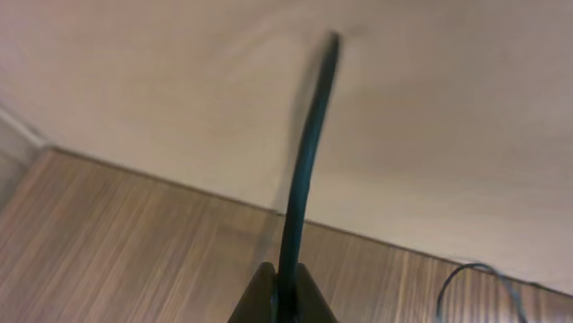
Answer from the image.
Pixel (399, 160) has a depth from the camera of 23.3 cm.
Measured point to point, pixel (114, 88) and pixel (199, 239) are 21.5 cm apart.
A string stretched from pixel (67, 44) to pixel (399, 160) would measure 23.7 cm.
Ranking pixel (351, 304) and pixel (67, 44) by depth, the farther comes out as pixel (351, 304).
In this image, the depth of pixel (199, 244) is roughly 41.5 cm.
Pixel (423, 8) and pixel (199, 244) sit about 36.1 cm from each other.
In this image, the depth of pixel (423, 8) is roughly 13.0 cm.
